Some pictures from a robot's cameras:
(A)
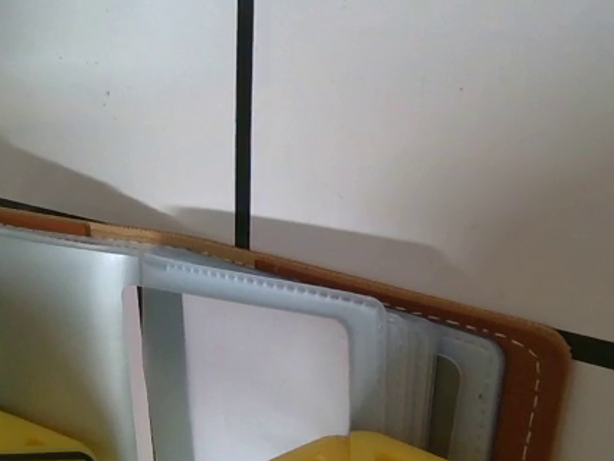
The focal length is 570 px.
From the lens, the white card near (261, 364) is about 10.5 centimetres away.
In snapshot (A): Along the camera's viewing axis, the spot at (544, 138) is 7.8 centimetres out.
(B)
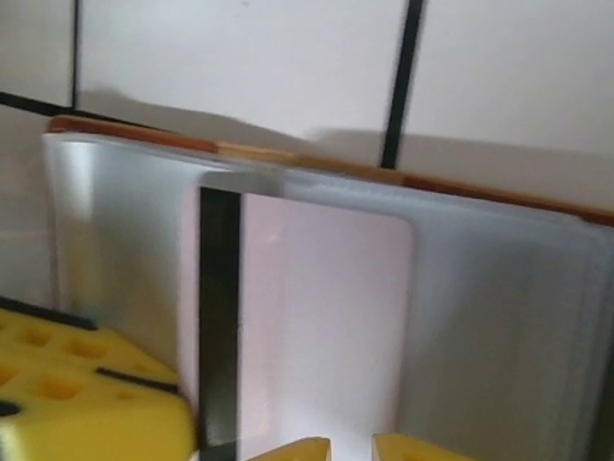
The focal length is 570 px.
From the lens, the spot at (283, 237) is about 10.8 centimetres away.
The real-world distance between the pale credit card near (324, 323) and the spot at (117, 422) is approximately 4.8 centimetres.
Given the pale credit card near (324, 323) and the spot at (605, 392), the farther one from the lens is the pale credit card near (324, 323).
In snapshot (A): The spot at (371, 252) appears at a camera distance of 9.7 centimetres.
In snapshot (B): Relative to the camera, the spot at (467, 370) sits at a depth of 9.4 centimetres.
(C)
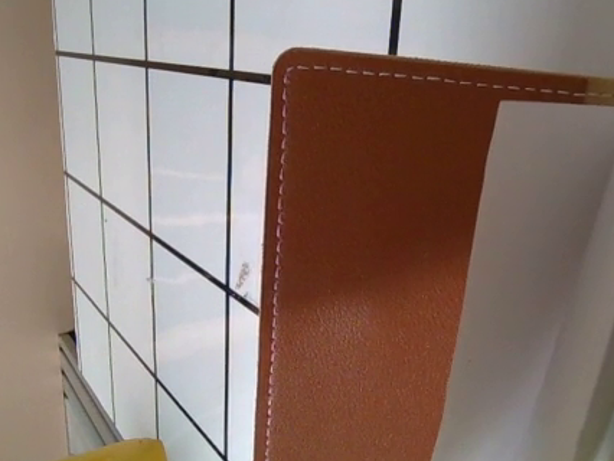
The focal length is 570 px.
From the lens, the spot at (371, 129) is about 10.2 centimetres away.
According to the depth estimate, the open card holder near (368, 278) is 10.8 centimetres from the camera.
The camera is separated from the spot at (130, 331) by 41.7 centimetres.
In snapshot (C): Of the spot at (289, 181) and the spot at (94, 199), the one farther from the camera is the spot at (94, 199).
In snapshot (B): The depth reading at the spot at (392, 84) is 10.5 centimetres.
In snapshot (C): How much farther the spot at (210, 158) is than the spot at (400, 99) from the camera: 17.7 centimetres.
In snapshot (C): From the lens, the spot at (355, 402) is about 11.7 centimetres away.
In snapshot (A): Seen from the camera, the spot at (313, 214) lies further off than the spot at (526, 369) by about 2.2 centimetres.
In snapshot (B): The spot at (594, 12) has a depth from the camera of 8.4 centimetres.
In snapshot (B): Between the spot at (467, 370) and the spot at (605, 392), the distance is 2.1 centimetres.
